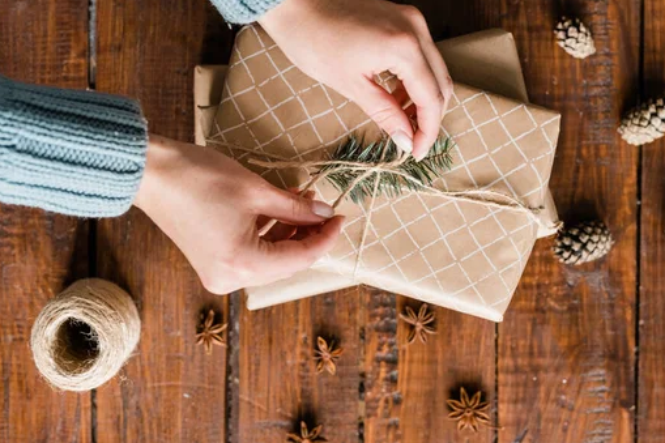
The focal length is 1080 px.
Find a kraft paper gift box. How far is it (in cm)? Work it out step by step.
Pixel: (409, 220)
Endpoints: (195, 97), (553, 228)
Size in pixels = sqrt((553 - 195)^2 + (228 - 97)^2) = 381 px
Physical size: about 23.7 cm
Depth = focal length * physical size / size in pixels = 1080 * 23.7 / 381 = 67.2 cm
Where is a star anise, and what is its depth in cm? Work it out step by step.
Pixel: (469, 410)
Endpoints: (450, 399), (491, 426)
Size in pixels = sqrt((491 - 450)^2 + (426 - 399)^2) = 49 px
Physical size: about 3.4 cm
Depth = focal length * physical size / size in pixels = 1080 * 3.4 / 49 = 74.9 cm
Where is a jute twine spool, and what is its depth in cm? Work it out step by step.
Pixel: (85, 335)
Endpoints: (47, 380), (123, 292)
Size in pixels = sqrt((123 - 47)^2 + (380 - 292)^2) = 116 px
Physical size: about 7.3 cm
Depth = focal length * physical size / size in pixels = 1080 * 7.3 / 116 = 68.0 cm
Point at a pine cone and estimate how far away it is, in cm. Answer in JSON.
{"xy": [651, 120], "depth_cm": 70.2}
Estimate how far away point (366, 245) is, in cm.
67.1
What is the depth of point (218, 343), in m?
0.727
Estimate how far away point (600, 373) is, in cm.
73.4
